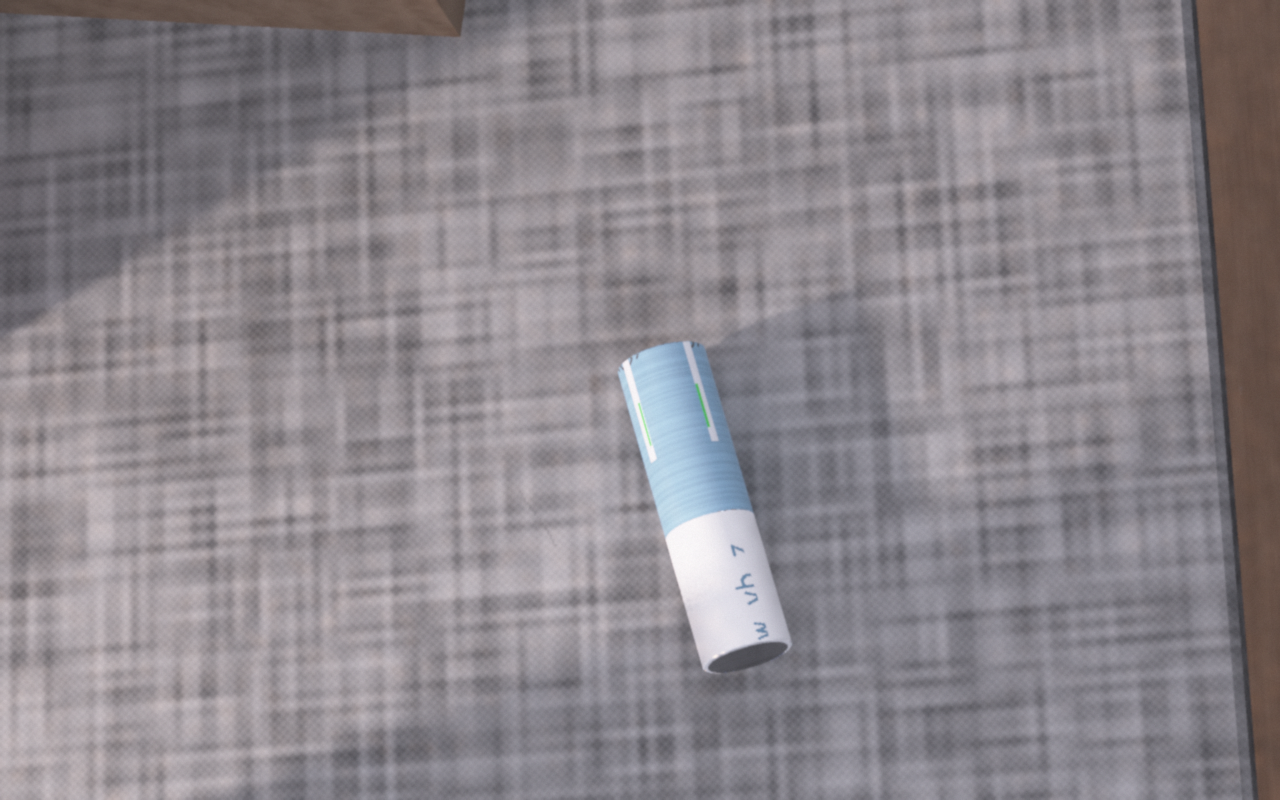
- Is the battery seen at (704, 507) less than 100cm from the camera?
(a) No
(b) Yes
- (b)
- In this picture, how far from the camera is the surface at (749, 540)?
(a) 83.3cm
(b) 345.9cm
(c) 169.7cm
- (a)
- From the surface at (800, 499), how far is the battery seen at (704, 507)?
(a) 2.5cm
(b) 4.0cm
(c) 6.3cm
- (a)
